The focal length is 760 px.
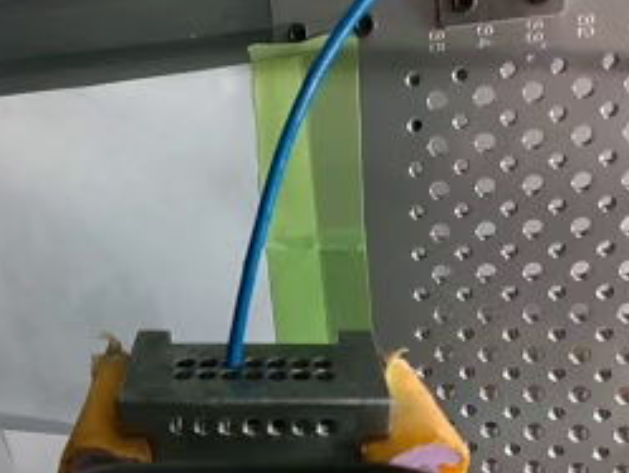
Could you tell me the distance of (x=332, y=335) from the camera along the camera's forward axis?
0.388 meters

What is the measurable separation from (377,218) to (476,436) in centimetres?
12.0

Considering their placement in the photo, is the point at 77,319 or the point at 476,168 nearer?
the point at 476,168

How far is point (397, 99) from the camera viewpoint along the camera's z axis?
0.355 meters

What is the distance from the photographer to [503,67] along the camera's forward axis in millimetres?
344

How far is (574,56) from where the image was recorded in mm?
338

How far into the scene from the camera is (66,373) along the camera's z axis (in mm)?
430

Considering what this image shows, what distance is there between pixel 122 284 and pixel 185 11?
145 millimetres

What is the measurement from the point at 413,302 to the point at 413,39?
4.80 inches

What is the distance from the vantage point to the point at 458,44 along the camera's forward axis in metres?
0.345

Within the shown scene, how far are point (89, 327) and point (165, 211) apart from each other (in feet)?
0.281

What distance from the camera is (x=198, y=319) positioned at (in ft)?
1.314

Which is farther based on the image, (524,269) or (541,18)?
(524,269)

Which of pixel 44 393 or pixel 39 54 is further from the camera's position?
pixel 44 393

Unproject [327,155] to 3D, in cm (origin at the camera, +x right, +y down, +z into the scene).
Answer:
(0.6, -3.8, 36.7)

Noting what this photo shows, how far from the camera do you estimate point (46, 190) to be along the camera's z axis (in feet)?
1.316

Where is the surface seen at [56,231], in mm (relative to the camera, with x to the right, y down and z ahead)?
(-141, -3, 406)

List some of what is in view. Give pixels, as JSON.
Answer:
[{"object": "connector", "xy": [253, 385]}]
